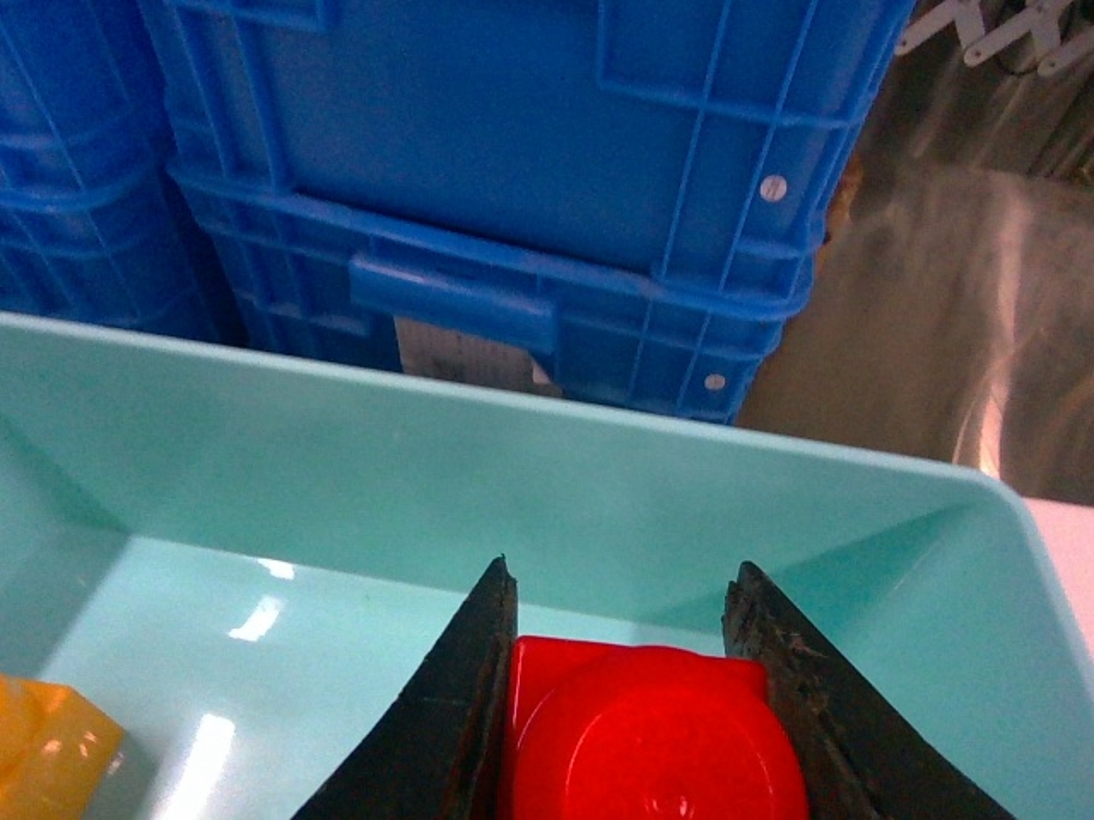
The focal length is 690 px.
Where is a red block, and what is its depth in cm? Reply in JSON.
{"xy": [648, 735], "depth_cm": 6.7}
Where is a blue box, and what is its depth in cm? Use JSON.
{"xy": [513, 154], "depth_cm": 28.5}
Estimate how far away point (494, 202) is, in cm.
30.4
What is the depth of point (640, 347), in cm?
32.8
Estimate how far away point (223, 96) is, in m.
0.299
